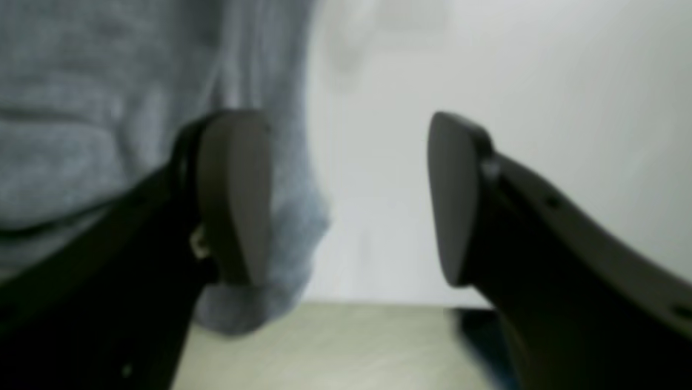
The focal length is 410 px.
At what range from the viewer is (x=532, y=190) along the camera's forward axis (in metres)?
0.078

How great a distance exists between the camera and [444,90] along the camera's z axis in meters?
0.194

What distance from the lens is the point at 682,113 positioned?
0.680 ft

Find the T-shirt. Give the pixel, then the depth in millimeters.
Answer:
(21, 67), 166 millimeters

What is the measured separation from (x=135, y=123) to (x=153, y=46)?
35 millimetres

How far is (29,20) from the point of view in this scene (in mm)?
163

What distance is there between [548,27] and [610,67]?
0.039 meters

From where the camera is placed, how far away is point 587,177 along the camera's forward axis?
0.211m

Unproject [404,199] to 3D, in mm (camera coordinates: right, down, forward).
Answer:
(29, 2, 206)

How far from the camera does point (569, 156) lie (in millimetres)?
207

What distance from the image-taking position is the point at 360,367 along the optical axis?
0.758 feet

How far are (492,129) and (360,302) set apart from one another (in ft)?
0.368

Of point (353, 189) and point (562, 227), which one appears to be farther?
point (353, 189)

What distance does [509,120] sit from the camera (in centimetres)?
20.0

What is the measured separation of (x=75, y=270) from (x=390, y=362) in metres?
0.199

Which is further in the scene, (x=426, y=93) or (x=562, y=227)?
(x=426, y=93)

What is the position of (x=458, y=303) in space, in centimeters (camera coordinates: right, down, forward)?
(6.2, 5.9, 22.5)

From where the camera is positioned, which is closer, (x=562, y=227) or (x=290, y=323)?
(x=562, y=227)
